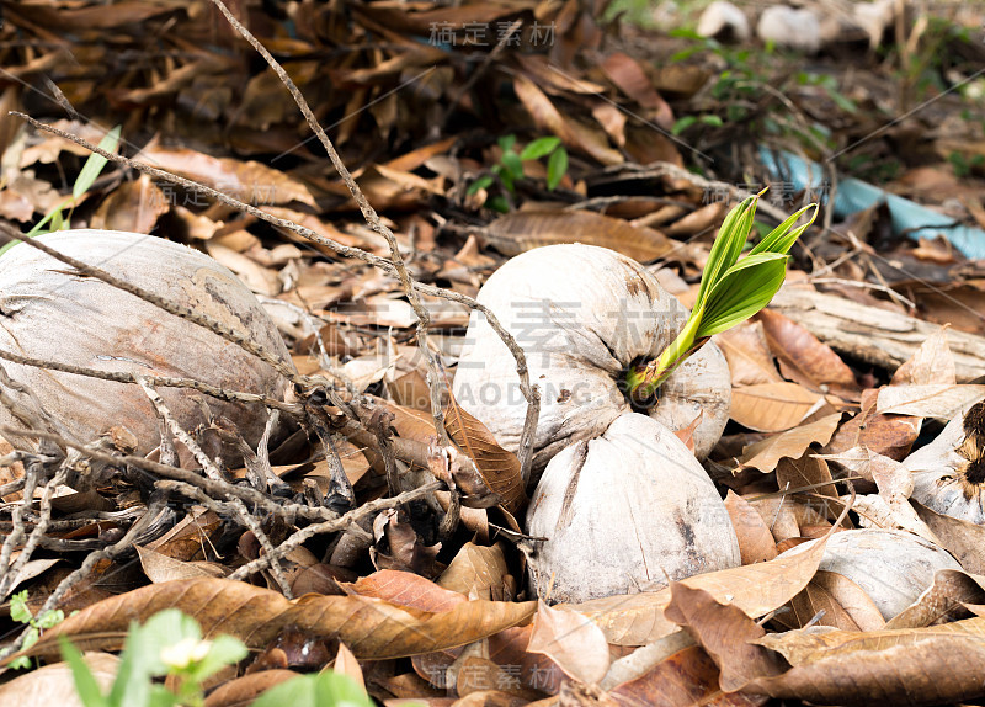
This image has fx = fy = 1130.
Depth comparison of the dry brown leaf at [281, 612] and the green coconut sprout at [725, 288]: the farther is the green coconut sprout.
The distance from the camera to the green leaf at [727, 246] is 80 centimetres.
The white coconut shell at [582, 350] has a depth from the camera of 85 centimetres.
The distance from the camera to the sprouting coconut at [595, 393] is 84 centimetres.
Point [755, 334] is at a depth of 108 centimetres.
